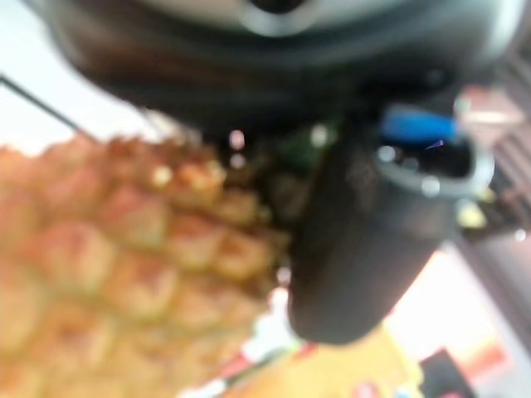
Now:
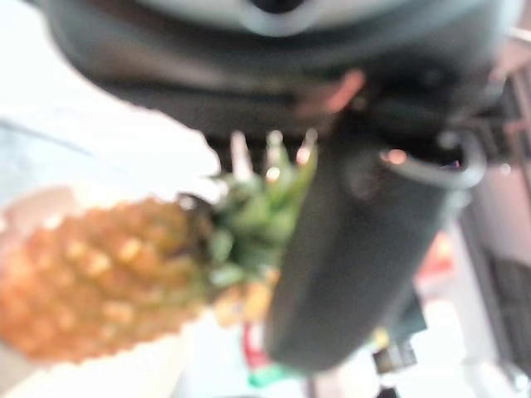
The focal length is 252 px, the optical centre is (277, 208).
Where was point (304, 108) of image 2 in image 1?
moved
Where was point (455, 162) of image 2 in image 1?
on the gripper
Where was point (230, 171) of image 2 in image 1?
moved
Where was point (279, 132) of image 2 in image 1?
moved
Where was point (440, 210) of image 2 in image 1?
on the gripper
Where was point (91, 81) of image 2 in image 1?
on the gripper
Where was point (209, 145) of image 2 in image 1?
moved
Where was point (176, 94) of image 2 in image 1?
on the gripper
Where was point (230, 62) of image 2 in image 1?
on the gripper
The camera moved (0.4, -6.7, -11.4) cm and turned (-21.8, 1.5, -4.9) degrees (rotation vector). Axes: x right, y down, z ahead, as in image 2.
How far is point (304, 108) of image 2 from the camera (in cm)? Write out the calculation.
Match in image 1: it moved, so can't triangulate
Depth by eye ≈ 6.4 cm
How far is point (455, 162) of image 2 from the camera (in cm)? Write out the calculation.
Match in image 1: it moves with the camera, so can't triangulate
Depth by eye ≈ 5.2 cm
